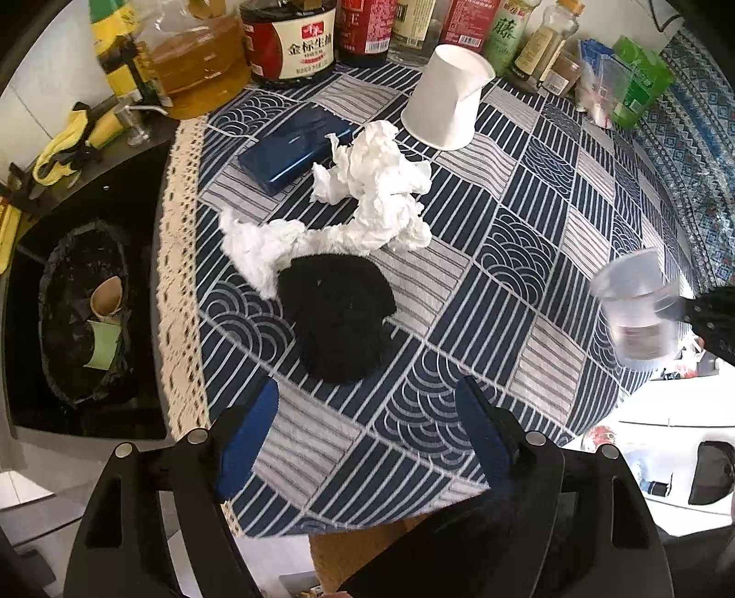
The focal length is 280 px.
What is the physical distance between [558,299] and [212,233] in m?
0.30

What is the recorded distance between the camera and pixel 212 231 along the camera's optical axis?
19.6cm

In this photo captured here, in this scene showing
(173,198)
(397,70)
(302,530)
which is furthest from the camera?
(397,70)

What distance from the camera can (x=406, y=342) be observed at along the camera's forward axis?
0.19 m

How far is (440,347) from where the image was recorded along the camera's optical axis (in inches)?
7.66

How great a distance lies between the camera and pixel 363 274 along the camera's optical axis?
16.3cm

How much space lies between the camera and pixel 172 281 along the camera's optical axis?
18.3 centimetres

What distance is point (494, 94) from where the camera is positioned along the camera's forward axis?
27.0 centimetres

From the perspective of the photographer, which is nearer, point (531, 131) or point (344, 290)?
point (344, 290)

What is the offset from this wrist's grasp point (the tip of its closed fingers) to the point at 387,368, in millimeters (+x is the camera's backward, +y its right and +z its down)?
(-57, 12, 6)

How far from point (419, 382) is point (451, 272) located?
0.276 feet

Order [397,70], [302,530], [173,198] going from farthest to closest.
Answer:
[397,70] → [173,198] → [302,530]

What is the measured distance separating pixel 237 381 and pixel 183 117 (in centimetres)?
29.1

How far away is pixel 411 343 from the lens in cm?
19.3

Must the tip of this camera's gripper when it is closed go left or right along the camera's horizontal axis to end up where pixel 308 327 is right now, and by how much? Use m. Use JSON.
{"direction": "left", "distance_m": 0.034}

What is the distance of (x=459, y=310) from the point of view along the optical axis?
20.1cm

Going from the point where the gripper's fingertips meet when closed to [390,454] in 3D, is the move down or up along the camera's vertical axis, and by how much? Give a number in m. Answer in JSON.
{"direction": "down", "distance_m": 0.063}

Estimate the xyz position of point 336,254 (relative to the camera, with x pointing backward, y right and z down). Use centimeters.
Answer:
(-16.9, -2.0, -3.2)

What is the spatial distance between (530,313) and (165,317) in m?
0.29

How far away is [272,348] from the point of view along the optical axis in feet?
0.60

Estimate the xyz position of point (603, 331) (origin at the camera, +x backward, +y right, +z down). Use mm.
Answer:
(-213, 237, 24)

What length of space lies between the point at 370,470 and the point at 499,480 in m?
0.12

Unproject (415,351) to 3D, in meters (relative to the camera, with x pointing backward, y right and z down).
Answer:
(-0.192, 0.032, 0.030)

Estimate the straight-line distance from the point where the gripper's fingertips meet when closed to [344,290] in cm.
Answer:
5.4

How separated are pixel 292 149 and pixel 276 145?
0.01m

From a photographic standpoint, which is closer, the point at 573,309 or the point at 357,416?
the point at 357,416

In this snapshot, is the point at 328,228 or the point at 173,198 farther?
the point at 173,198
